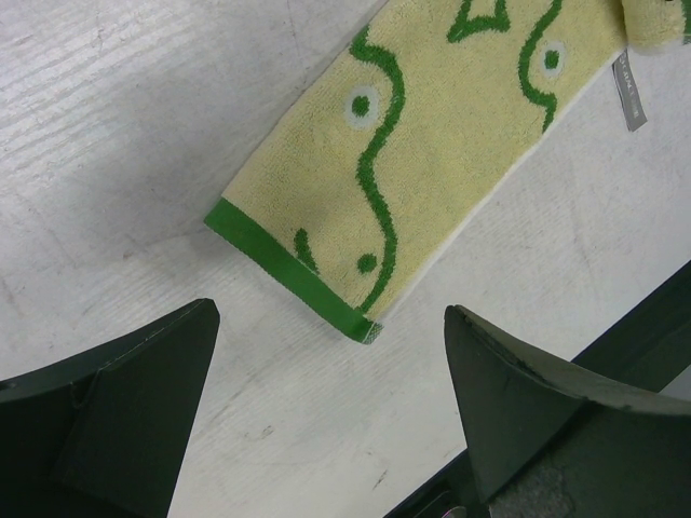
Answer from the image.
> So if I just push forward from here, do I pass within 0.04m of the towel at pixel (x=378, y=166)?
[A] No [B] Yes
[B] Yes
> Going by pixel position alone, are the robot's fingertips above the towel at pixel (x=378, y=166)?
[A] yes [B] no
[B] no
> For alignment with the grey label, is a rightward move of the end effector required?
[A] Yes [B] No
[A] Yes
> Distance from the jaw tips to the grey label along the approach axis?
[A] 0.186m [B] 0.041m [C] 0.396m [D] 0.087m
[A] 0.186m
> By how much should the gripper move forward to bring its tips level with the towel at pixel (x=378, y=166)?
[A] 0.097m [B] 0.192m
[A] 0.097m
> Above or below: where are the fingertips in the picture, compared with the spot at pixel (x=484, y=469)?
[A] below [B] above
[B] above
